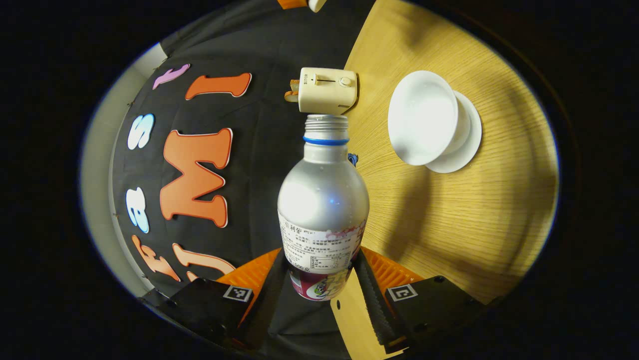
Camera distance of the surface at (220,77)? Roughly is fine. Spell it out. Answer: Three hundred ninety millimetres
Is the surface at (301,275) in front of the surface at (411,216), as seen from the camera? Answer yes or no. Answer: Yes
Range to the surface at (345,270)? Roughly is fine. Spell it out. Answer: One hundred five millimetres
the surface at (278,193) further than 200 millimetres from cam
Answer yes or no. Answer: Yes
